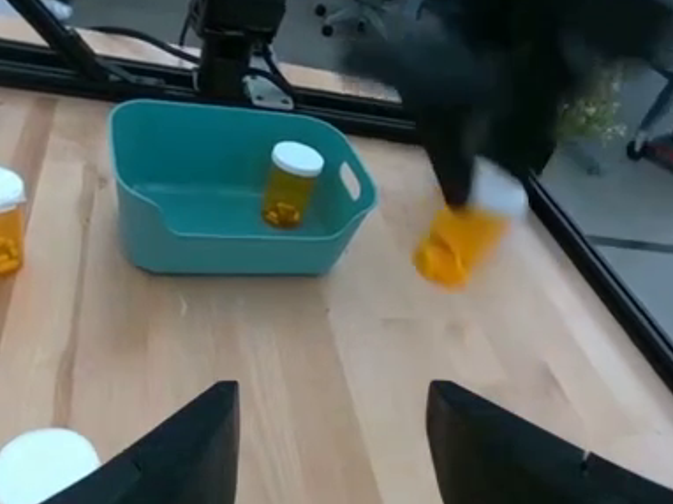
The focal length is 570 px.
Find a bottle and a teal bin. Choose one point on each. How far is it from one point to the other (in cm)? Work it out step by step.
Bottle: pixel (469, 228), depth ≈ 32.6 cm
Teal bin: pixel (191, 150), depth ≈ 50.0 cm
Difference in the image plane ≈ 20.6 cm
Depth difference = 50.0 - 32.6 = 17.4 cm
Straight-line distance = √(difference in the image plane² + depth difference²) = √(20.6² + 17.4²) = 27.0 cm
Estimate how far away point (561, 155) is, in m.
2.901
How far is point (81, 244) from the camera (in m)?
0.448
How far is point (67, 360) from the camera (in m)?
0.368
